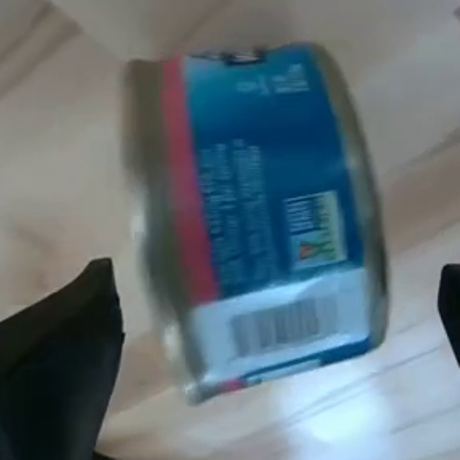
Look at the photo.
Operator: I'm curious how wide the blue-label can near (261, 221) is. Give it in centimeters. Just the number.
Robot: 4.3
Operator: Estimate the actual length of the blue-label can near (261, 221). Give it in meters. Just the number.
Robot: 0.065
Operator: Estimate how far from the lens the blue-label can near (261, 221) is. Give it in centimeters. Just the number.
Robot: 9.0
